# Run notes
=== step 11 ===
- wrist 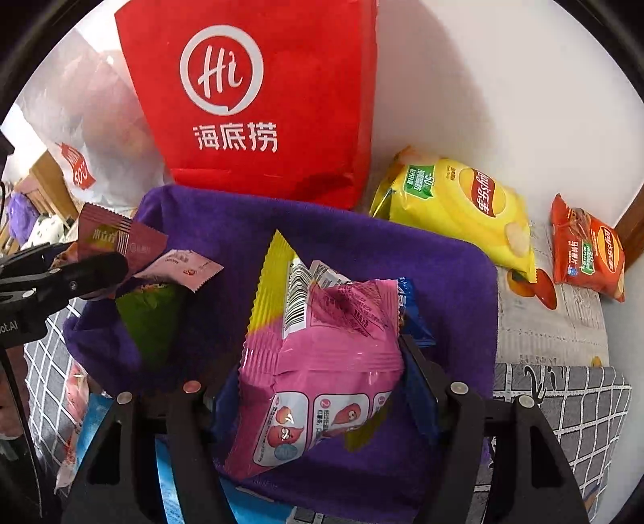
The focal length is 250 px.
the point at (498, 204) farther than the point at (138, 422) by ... 15.3cm
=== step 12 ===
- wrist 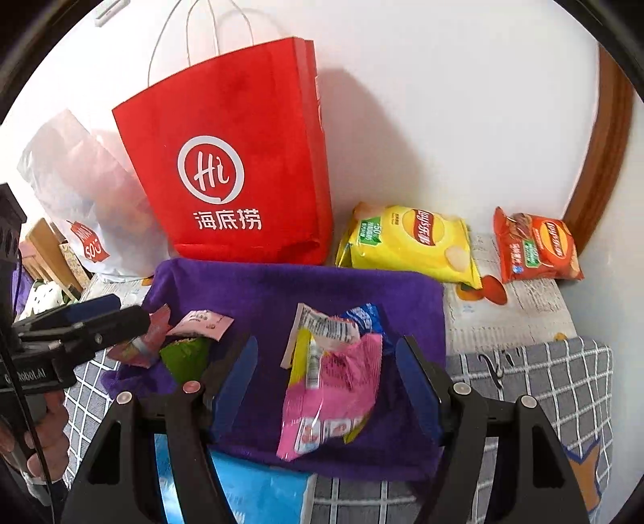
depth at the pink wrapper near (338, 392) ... 15.9cm
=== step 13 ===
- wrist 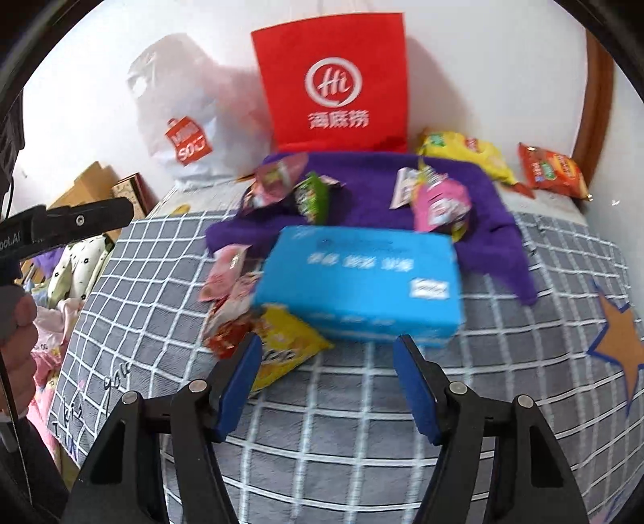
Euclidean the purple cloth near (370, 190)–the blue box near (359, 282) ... 21.1cm
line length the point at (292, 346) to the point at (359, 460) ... 9.9cm
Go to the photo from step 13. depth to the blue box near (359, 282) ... 17.6cm
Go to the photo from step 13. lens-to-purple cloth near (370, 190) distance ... 34.0cm
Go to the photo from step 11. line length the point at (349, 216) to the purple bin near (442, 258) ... 8.5cm
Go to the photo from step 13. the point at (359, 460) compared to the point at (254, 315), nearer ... the point at (359, 460)
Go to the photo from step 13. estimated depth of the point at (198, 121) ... 31.6cm
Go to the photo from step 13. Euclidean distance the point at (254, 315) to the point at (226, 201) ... 27.8cm
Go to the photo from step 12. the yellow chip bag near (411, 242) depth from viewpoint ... 29.3cm
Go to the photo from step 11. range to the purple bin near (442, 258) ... 18.6cm
